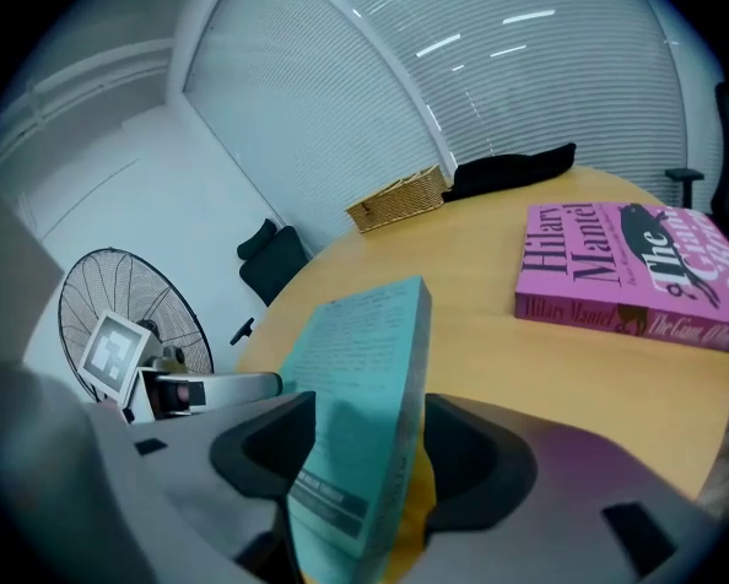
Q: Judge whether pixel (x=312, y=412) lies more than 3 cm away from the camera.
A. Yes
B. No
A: A. Yes
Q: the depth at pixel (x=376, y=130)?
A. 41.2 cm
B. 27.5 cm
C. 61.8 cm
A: C. 61.8 cm
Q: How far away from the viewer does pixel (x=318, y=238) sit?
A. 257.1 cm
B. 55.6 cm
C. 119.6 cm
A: C. 119.6 cm
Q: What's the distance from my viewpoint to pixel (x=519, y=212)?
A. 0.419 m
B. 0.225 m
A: B. 0.225 m
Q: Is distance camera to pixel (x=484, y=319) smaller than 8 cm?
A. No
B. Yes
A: A. No
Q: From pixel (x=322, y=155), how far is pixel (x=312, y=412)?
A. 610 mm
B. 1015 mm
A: B. 1015 mm
